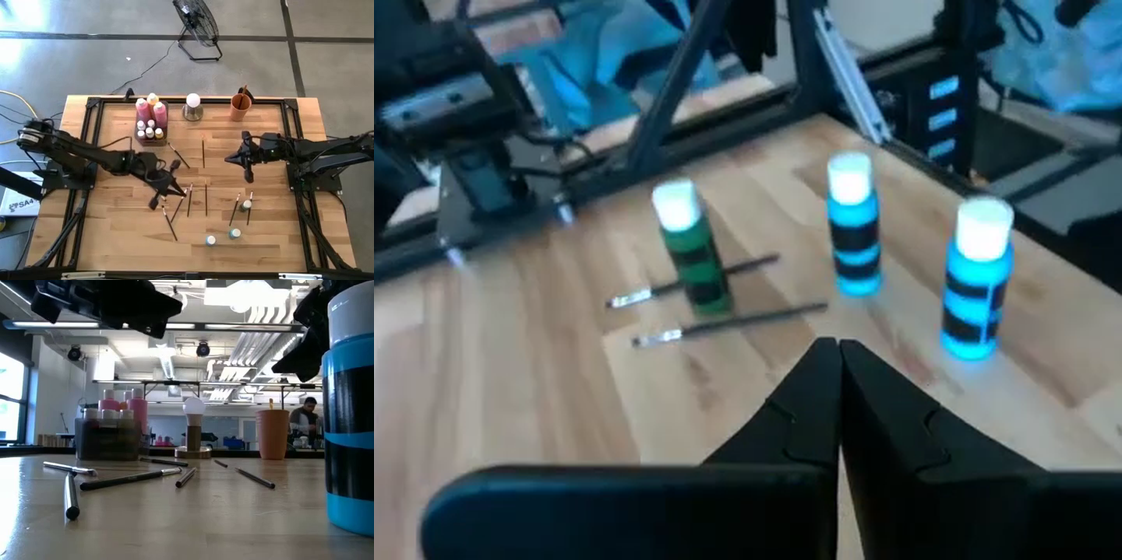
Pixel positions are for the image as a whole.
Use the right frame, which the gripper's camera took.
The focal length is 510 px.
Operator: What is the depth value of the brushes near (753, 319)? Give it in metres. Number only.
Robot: 0.362
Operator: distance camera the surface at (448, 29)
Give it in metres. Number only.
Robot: 0.222
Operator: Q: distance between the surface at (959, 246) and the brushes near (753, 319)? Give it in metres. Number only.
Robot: 0.157
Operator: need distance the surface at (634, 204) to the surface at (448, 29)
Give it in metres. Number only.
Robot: 0.300
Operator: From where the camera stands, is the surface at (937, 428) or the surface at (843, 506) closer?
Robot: surface at (937, 428)
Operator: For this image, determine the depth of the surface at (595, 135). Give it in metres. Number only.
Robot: 0.648
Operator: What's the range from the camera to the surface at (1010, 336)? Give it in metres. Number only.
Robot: 0.303
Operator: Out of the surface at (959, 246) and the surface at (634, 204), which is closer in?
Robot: surface at (959, 246)
